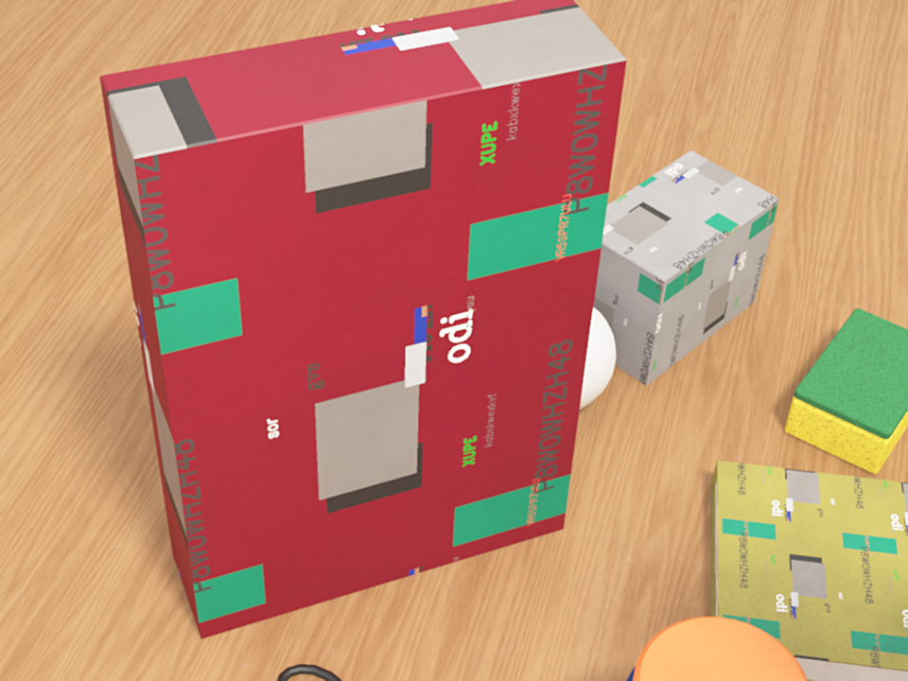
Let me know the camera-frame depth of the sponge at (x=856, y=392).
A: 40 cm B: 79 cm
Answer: B: 79 cm
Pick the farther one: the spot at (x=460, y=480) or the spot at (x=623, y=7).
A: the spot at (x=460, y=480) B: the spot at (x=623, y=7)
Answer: B: the spot at (x=623, y=7)
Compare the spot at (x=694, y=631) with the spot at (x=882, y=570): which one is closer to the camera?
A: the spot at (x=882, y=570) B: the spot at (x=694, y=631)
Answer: B: the spot at (x=694, y=631)
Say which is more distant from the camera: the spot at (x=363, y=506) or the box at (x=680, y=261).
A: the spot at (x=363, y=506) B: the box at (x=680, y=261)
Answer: B: the box at (x=680, y=261)
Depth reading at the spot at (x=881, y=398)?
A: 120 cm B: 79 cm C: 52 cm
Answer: B: 79 cm
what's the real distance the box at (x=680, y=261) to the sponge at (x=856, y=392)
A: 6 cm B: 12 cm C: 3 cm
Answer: B: 12 cm
